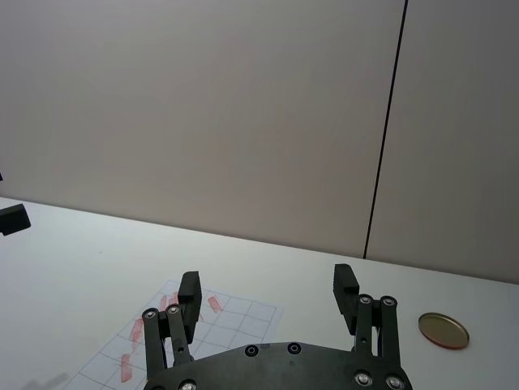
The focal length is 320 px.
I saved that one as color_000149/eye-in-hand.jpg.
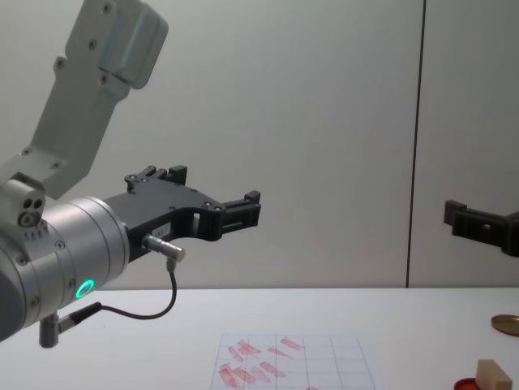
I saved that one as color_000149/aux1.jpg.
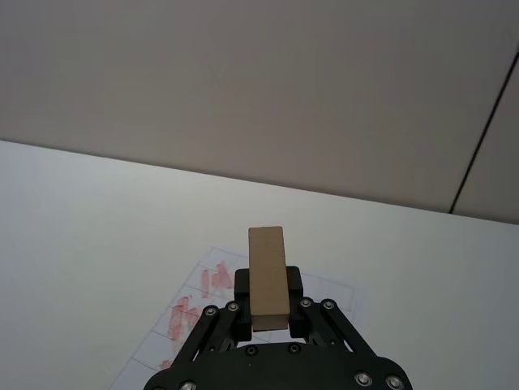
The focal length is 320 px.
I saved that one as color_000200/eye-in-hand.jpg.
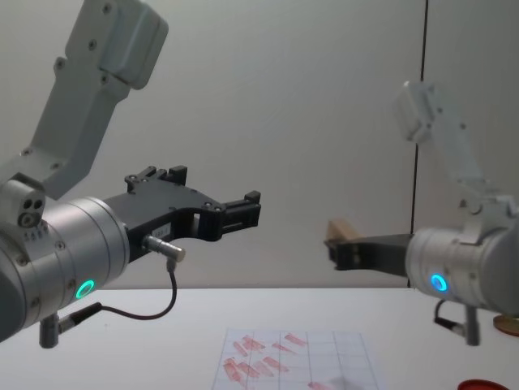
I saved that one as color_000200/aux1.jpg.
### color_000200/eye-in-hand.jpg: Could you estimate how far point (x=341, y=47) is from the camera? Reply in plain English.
From the lens, point (x=341, y=47) is about 14.4 inches away.

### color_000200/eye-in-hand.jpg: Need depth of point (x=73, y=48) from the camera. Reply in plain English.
From the lens, point (x=73, y=48) is about 19.3 inches away.

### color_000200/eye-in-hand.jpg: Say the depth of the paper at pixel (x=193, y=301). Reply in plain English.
The z-distance from the camera to the paper at pixel (x=193, y=301) is 14.4 inches.

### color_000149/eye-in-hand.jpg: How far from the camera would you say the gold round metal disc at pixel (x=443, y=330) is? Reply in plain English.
Along the camera's viewing axis, the gold round metal disc at pixel (x=443, y=330) is 17.6 inches out.

